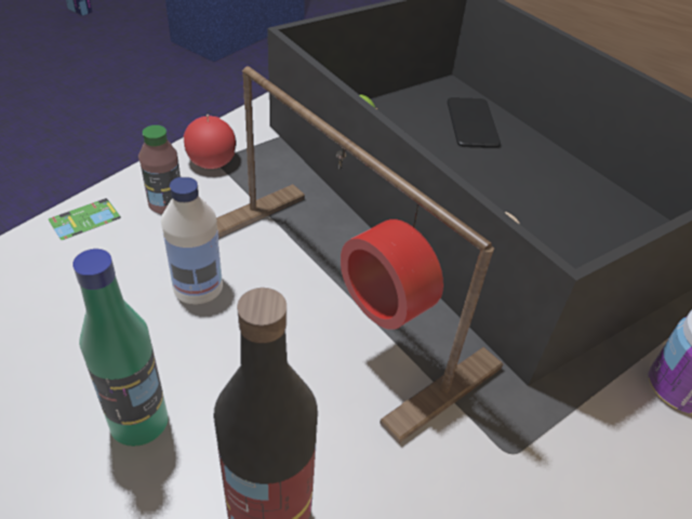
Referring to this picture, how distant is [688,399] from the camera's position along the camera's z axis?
691 millimetres

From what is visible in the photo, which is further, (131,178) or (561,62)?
(561,62)

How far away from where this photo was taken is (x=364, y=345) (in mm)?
746

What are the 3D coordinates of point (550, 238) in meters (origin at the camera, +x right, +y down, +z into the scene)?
(0.284, -0.029, 0.900)

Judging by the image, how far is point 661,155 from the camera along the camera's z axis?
0.92 meters

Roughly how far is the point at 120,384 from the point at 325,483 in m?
0.22

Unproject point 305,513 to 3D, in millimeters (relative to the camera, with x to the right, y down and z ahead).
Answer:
(-34, 211, 530)

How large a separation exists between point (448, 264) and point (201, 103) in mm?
1916

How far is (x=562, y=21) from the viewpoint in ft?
3.82

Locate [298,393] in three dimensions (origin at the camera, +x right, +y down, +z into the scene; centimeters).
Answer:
(-3.2, 9.1, 43.6)

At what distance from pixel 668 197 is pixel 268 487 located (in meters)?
0.75

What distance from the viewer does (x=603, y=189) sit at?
990 millimetres

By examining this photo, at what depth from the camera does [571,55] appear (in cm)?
98.7

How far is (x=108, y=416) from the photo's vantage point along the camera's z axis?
60.3 centimetres

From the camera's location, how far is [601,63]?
0.95 meters

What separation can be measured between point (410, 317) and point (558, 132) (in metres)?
0.59

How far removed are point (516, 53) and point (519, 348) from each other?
0.58 m

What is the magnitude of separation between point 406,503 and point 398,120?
0.68 metres

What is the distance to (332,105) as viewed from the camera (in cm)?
86.5
